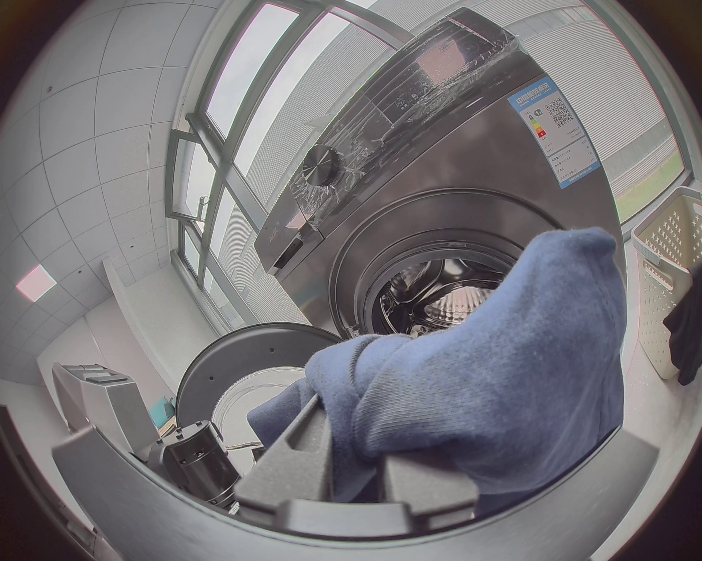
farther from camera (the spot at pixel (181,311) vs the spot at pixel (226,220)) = The spot at pixel (181,311)
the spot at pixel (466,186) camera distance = 17.8 cm
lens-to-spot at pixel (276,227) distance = 35.2 cm
